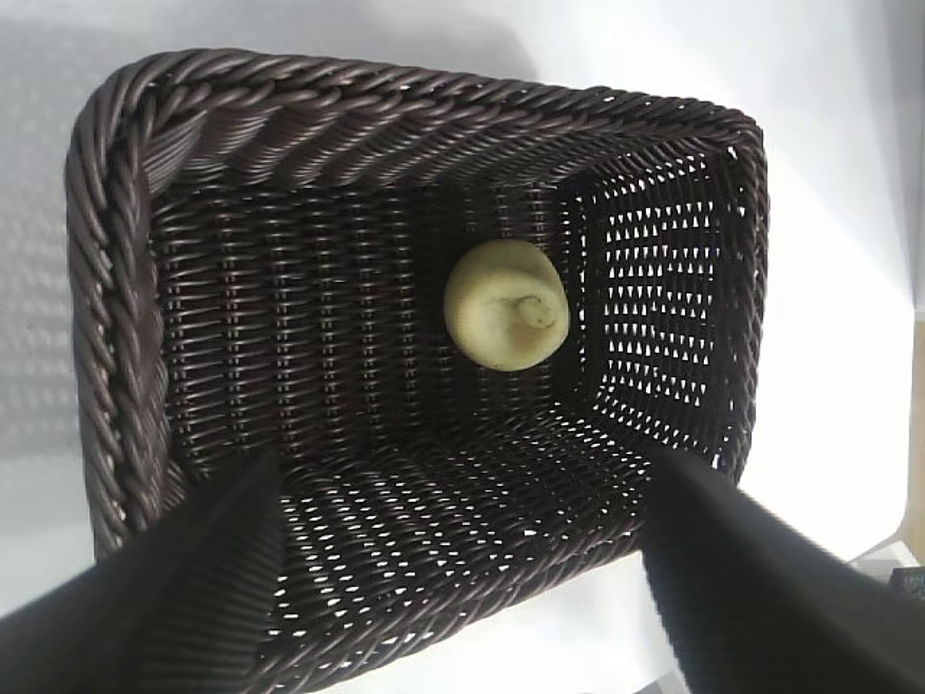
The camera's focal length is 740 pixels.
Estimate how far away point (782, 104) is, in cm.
50.2
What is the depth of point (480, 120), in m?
0.236
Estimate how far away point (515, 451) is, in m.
0.348
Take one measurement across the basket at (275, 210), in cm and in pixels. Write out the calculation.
Physical size ≈ 18.1 cm
Opposite edges: (416, 68), (416, 649)
Size in the image = 649 − 68 = 581 px
